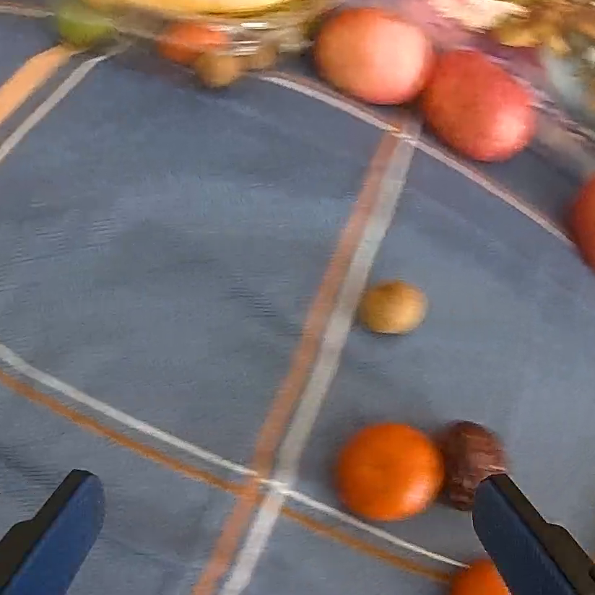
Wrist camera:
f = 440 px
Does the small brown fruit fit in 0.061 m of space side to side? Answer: Yes
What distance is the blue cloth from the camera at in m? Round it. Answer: 0.18 m
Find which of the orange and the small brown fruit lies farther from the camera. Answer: The small brown fruit
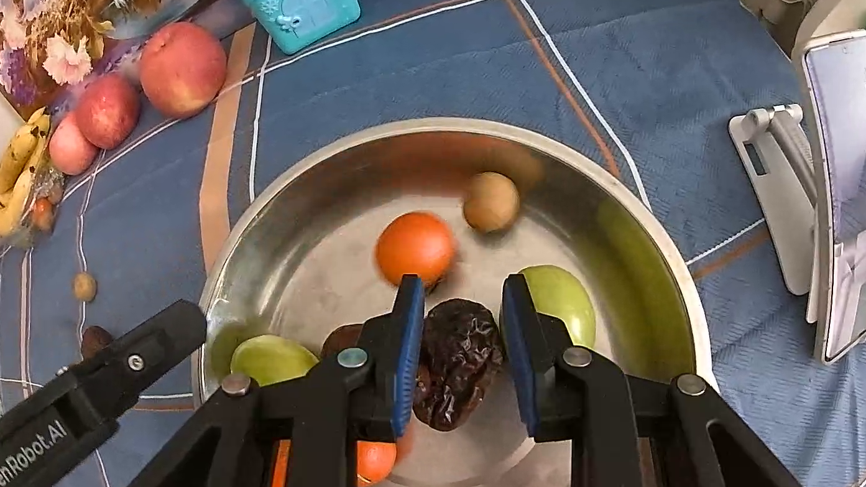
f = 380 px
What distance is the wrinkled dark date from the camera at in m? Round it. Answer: 0.13 m
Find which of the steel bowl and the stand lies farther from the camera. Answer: The stand
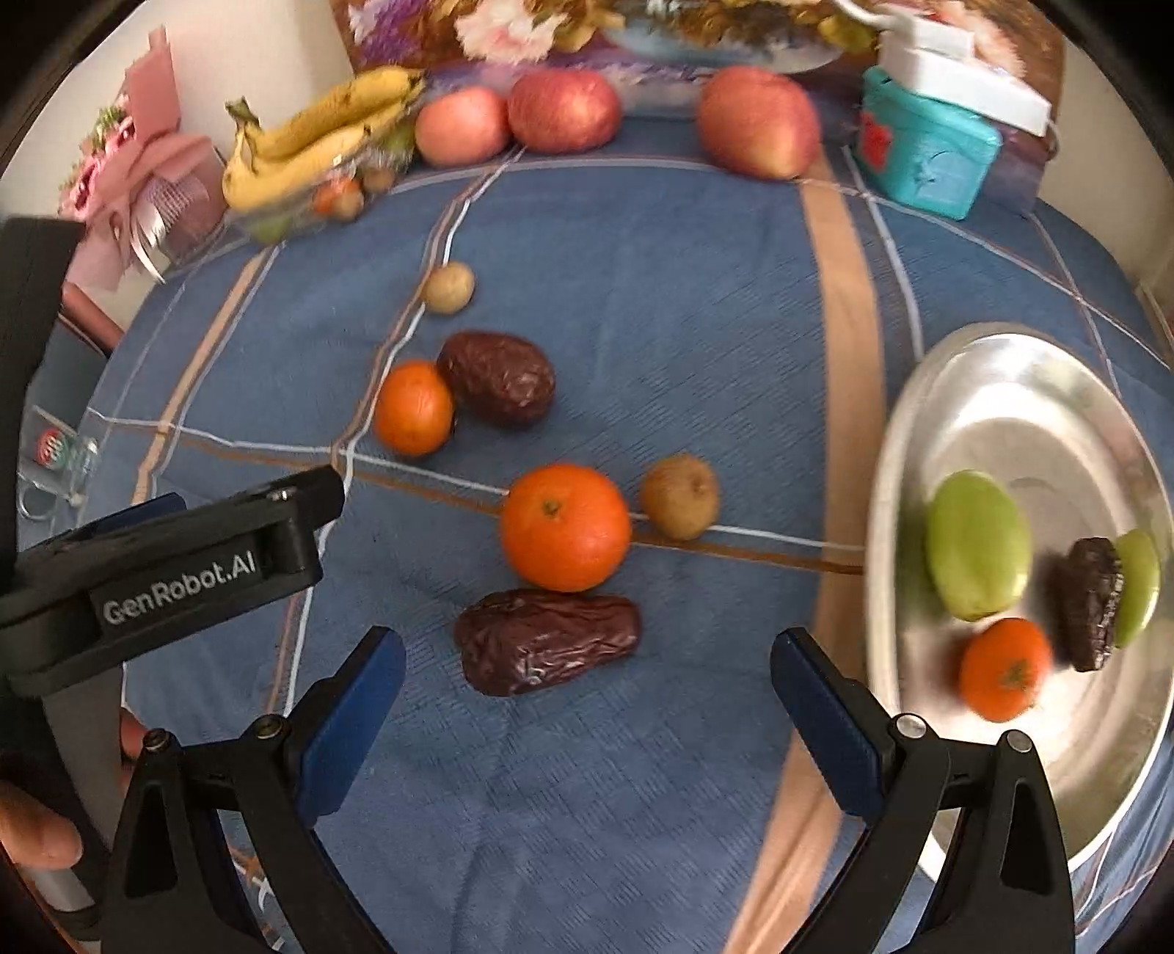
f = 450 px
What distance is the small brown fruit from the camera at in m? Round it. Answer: 0.13 m
